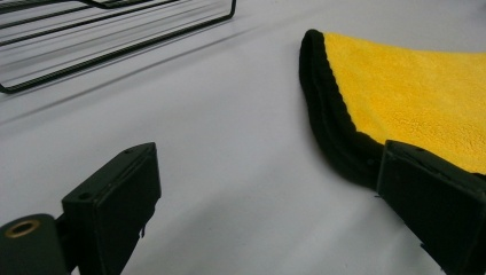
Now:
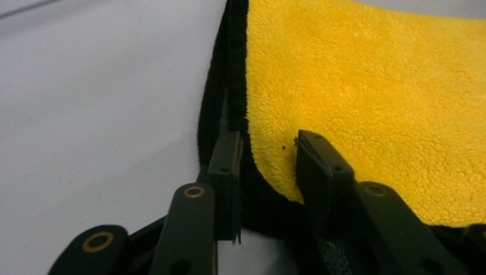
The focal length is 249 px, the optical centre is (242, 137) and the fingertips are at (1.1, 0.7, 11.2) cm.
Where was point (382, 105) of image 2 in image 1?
[426, 104]
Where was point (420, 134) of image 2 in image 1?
[458, 120]
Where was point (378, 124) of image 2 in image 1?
[427, 115]
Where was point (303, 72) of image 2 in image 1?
[367, 86]
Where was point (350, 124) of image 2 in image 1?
[407, 115]
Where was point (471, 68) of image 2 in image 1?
[482, 82]
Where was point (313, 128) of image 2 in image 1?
[383, 118]
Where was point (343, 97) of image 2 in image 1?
[398, 100]
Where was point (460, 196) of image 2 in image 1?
out of view
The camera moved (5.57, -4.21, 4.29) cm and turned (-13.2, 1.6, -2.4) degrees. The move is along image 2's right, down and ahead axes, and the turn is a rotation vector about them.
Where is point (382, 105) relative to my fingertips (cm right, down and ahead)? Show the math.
In image 1: (426, 104)
Lens distortion: small
With the camera's turn undone = (426, 104) rotated by (13.2, -1.6, 2.4) degrees = (428, 52)
Disparity in y = 52 - 105 = -53 px
Pixels from centre = 52 - 137 = -85 px
Depth = (focal length × move down - pixels from centre × move ahead) / disparity = (249 × (-4.21) - (-85) × 4.29) / (-53) = (-1048.29 - (-364.65)) / (-53) = -683.64 / (-53) = 12.9 cm
Right of the camera = (x - centre x) × depth / focal length = (382 - 242) × 12.9 / 249 = 7.3 cm
Down from the camera = (y - centre y) × depth / focal length = (105 - 137) × 12.9 / 249 = -1.7 cm
Offset = (right, down, depth) - fingertips = (7.3, -1.7, 12.9) - (1.1, 0.7, 11.2) = (6.2, -2.4, 1.7) cm
Between the fingers? no
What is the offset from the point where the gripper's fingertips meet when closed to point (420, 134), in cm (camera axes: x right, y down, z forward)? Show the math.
In image 1: (458, 120)
Lens distortion: small
With the camera's turn undone = (458, 120) rotated by (13.2, -1.6, 2.4) degrees = (456, 71)
Disparity in y = 71 - 134 = -63 px
Pixels from centre = 71 - 137 = -66 px
Depth = (focal length × move down - pixels from centre × move ahead) / disparity = (249 × (-4.21) - (-66) × 4.29) / (-63) = (-1048.29 - (-283.14)) / (-63) = -765.15 / (-63) = 12.1 cm
Right of the camera = (x - centre x) × depth / focal length = (420 - 242) × 12.1 / 249 = 8.6 cm
Down from the camera = (y - centre y) × depth / focal length = (134 - 137) × 12.1 / 249 = -0.1 cm
Offset = (right, down, depth) - fingertips = (8.6, -0.1, 12.1) - (1.1, 0.7, 11.2) = (7.5, -0.8, 0.9) cm
Between the fingers? no
